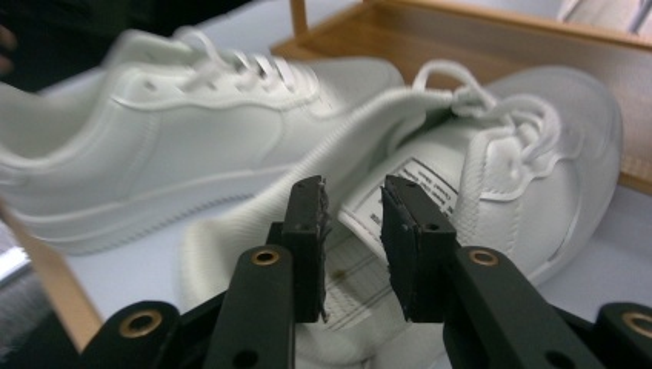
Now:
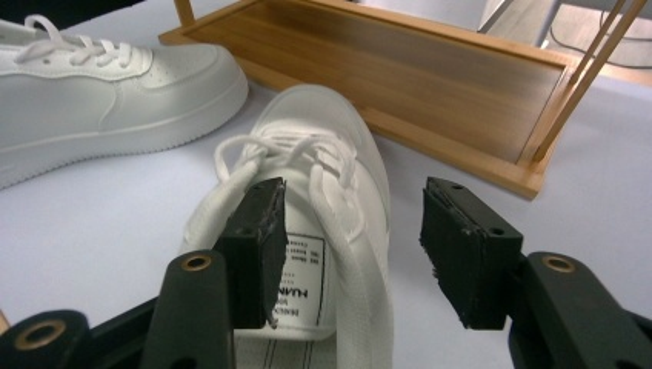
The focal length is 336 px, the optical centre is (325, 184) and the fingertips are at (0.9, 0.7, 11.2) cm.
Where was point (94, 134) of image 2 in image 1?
[248, 173]
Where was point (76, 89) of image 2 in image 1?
[240, 120]
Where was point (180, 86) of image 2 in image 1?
[352, 113]
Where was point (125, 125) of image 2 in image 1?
[282, 161]
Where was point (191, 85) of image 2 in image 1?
[363, 111]
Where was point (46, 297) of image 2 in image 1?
out of view
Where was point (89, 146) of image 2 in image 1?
[237, 186]
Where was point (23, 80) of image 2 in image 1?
[189, 111]
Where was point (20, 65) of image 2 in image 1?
[186, 92]
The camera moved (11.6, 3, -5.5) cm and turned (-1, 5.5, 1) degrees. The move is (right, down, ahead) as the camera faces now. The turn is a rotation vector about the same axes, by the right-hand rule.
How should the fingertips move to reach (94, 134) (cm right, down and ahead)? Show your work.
Match in image 1: (248, 173)
Lens distortion: small
Corrected for the turn = (248, 173) rotated by (1, -5.5, -1) degrees = (213, 168)
Shift in x = 213 - 94 = 119 px
Pixels from centre = 213 - 325 = -112 px
Depth = (focal length * move right - pixels from centre * move ahead) / shift = (336 * 11.6 - (-112) * (-5.5)) / 119 = (3897.6 - 616) / 119 = 3281.6 / 119 = 27.6 cm
Right of the camera ~ -19.2 cm
Down from the camera ~ -4.1 cm
From the fingertips = (right, down, depth) - fingertips = (-19.2, -4.1, 27.6) - (0.9, 0.7, 11.2) = (-20.1, -4.8, 16.4) cm
Would closing now pinch that exact spot? no
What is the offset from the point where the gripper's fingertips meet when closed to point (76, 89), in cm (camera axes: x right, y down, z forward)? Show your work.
Match in image 1: (240, 120)
Lens distortion: small
Corrected for the turn = (240, 120) rotated by (1, -5.5, -1) degrees = (203, 114)
Shift in x = 203 - 76 = 127 px
Pixels from centre = 203 - 325 = -122 px
Depth = (focal length * move right - pixels from centre * move ahead) / shift = (336 * 11.6 - (-122) * (-5.5)) / 127 = (3897.6 - 671) / 127 = 3226.6 / 127 = 25.4 cm
Right of the camera ~ -19.1 cm
Down from the camera ~ -7.2 cm
From the fingertips = (right, down, depth) - fingertips = (-19.1, -7.2, 25.4) - (0.9, 0.7, 11.2) = (-20.0, -7.9, 14.2) cm
Would closing now pinch that exact spot? no
